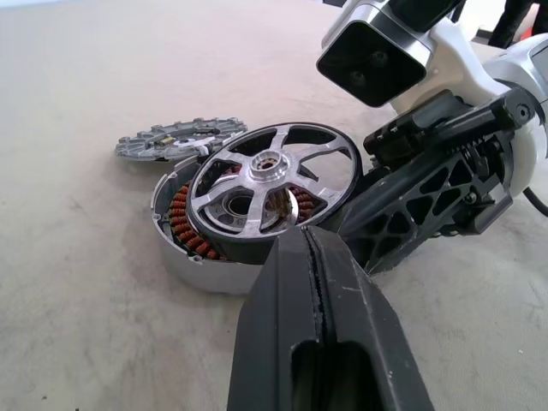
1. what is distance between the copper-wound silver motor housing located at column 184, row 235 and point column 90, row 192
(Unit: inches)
4.0 in
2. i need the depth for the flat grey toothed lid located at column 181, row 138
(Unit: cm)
23.1 cm
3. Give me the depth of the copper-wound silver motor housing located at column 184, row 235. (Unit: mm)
153 mm
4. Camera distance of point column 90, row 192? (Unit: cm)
21.4 cm
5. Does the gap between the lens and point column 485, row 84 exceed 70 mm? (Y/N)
Y
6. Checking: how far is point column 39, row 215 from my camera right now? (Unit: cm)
19.8 cm
